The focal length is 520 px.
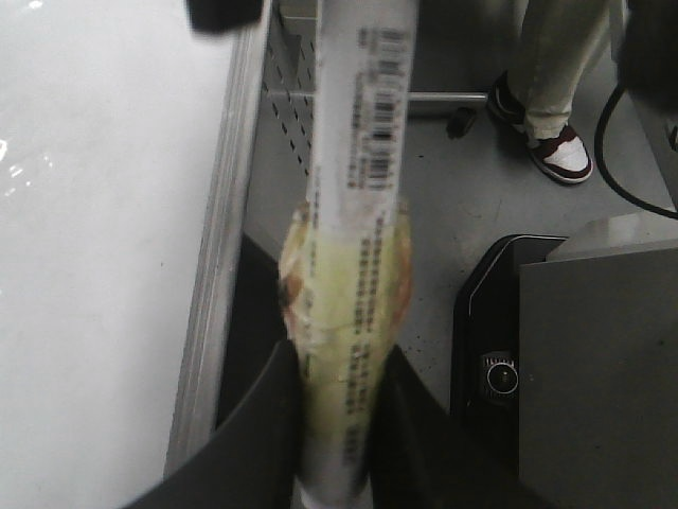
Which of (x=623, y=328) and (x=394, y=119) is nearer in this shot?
(x=394, y=119)

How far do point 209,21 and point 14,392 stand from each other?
0.598 feet

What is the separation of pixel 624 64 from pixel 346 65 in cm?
4.3

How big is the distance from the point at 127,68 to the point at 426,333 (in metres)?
0.894

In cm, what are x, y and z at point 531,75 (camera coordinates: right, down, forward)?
(33.9, -27.9, 93.3)

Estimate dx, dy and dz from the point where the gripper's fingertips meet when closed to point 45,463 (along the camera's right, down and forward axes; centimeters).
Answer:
(-11.1, 5.4, 8.3)

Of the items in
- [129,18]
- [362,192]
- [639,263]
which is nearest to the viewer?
[362,192]

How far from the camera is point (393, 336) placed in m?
0.102

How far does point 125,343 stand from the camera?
226 millimetres

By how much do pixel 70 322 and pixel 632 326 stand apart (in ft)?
1.798

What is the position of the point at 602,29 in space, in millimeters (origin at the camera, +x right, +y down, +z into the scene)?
(383, -297, 770)

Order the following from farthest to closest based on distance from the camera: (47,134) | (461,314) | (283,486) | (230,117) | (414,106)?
1. (414,106)
2. (461,314)
3. (230,117)
4. (47,134)
5. (283,486)

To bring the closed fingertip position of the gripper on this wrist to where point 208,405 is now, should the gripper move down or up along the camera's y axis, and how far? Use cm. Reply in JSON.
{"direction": "down", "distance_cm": 4.7}

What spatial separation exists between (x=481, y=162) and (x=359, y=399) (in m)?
1.110

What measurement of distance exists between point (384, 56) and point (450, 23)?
4.130 feet

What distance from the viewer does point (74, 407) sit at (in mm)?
209

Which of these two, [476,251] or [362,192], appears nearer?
[362,192]

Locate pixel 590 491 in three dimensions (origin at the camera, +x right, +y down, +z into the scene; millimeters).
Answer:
(287, 295, 603)

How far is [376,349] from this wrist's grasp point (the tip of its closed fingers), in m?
0.024

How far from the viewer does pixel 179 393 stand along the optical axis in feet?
0.786

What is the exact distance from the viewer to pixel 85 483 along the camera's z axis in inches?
8.20

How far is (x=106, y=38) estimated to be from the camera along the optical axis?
0.777 feet

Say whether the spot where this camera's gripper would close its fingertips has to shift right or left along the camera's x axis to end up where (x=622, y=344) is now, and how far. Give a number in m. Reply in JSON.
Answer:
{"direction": "right", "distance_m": 0.308}

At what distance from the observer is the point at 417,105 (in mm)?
1167

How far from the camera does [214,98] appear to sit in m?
0.273

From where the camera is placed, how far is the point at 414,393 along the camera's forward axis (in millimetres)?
90
